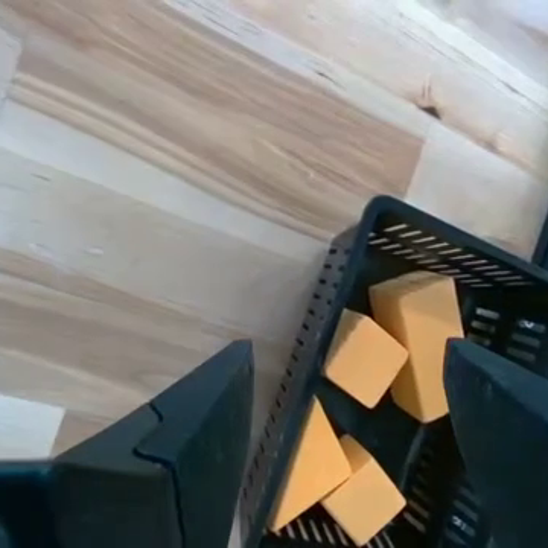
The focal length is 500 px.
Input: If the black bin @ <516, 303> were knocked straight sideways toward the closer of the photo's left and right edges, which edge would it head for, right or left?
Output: Right
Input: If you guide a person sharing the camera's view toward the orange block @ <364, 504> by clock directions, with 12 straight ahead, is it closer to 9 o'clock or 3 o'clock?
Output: 3 o'clock
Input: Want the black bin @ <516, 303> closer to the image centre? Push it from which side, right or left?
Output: Right
